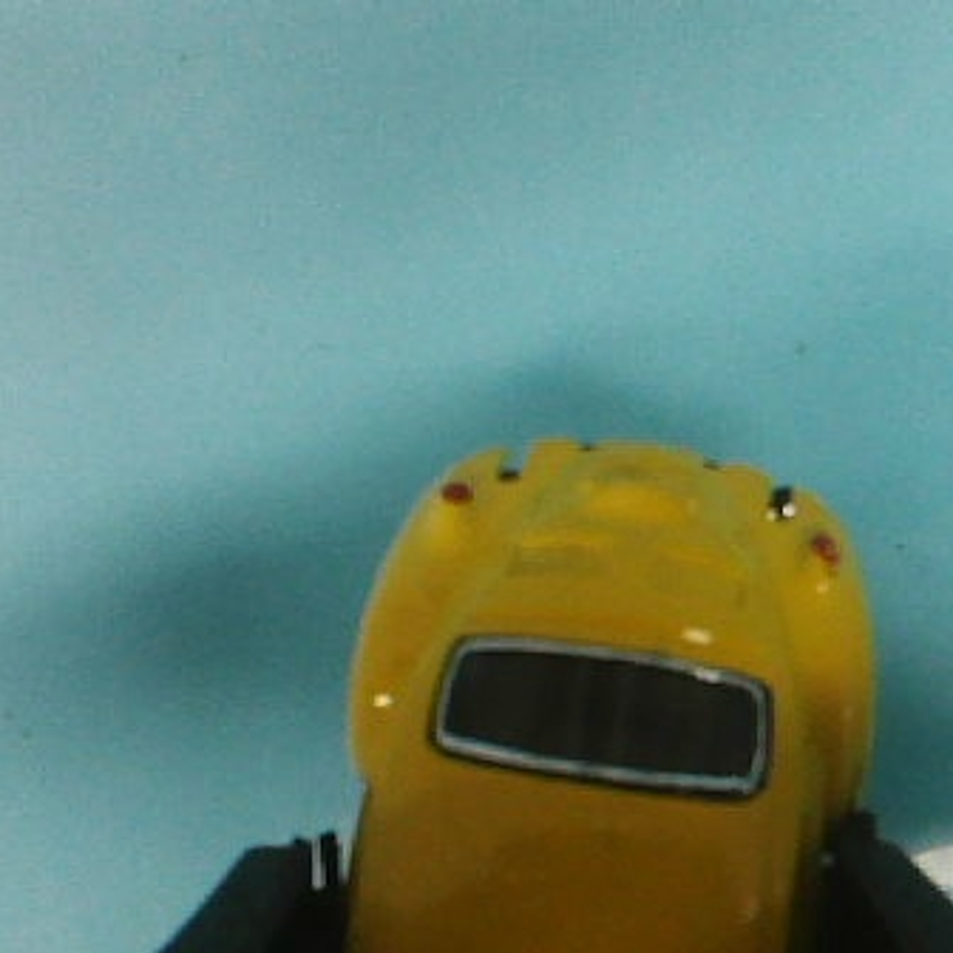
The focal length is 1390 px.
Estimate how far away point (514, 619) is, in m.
0.110
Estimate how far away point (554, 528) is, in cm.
11.6
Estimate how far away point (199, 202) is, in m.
0.180
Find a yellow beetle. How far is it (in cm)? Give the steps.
Location: (614, 673)
Edges: (353, 888), (803, 943)
Span in the image = sqrt((803 - 353)^2 + (943 - 888)^2) = 453 px
Actual span ≈ 3.5 cm
Distance from the camera = focal length * actual span / span in the image = 1390 * 3.5 / 453 = 10.7 cm
